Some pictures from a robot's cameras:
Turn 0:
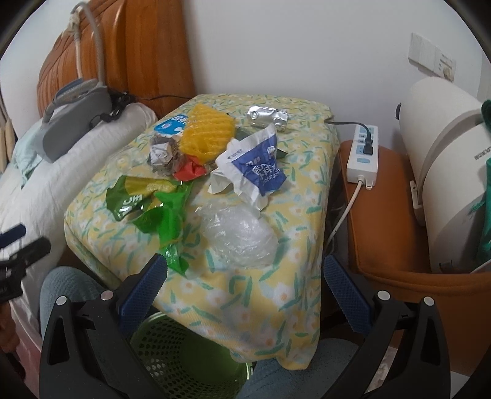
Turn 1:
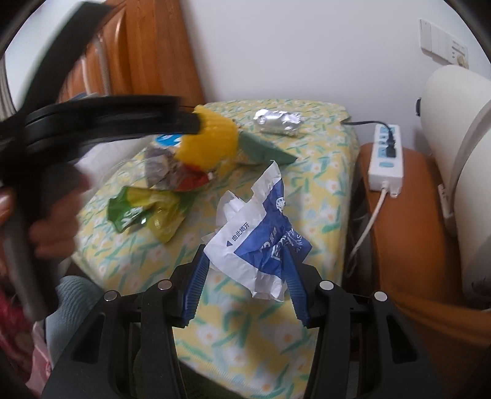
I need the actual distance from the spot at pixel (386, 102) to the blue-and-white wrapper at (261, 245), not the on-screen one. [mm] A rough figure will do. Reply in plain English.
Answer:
Somewhere around 496 millimetres.
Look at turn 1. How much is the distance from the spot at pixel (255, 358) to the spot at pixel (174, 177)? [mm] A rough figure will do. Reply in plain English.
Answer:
Approximately 213 millimetres.
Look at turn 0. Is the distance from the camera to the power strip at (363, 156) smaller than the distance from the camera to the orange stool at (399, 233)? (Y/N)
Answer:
N.
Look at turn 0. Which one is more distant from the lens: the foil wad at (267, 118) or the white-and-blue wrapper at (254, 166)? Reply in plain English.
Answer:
The foil wad is the more distant one.
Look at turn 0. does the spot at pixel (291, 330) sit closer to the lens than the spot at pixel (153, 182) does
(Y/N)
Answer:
Y.
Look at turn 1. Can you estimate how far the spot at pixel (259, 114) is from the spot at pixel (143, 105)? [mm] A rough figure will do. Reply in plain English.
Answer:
Somewhere around 235 millimetres.
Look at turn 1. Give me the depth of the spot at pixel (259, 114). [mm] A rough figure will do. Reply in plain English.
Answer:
Close to 279 millimetres.
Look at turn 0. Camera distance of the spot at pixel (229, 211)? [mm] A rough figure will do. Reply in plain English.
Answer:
Depth: 169 millimetres.
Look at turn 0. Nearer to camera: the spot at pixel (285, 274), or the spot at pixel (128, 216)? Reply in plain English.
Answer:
It's the spot at pixel (285, 274).
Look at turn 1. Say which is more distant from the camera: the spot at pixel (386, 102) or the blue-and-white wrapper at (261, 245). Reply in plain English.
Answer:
The spot at pixel (386, 102) is the farther one.
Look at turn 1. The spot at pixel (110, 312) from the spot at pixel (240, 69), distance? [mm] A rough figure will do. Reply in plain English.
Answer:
They're about 567 millimetres apart.
